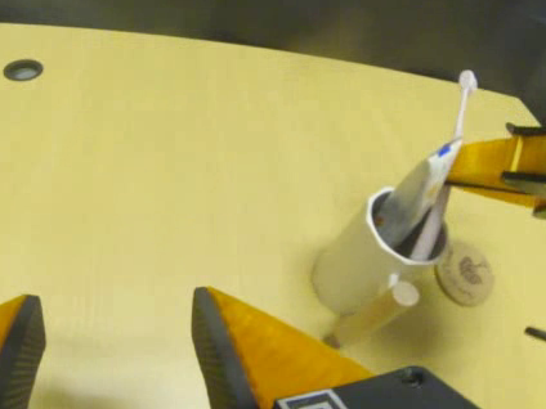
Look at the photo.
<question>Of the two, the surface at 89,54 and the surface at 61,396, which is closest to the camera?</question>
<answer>The surface at 61,396.</answer>
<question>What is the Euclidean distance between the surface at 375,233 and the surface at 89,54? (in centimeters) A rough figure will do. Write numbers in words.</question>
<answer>Forty-eight centimetres.</answer>
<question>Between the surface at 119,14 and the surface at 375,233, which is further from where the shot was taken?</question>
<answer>The surface at 119,14.</answer>
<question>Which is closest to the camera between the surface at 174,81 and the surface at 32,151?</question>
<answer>The surface at 32,151.</answer>
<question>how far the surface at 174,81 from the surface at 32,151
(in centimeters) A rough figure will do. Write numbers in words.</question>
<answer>Twenty-three centimetres.</answer>
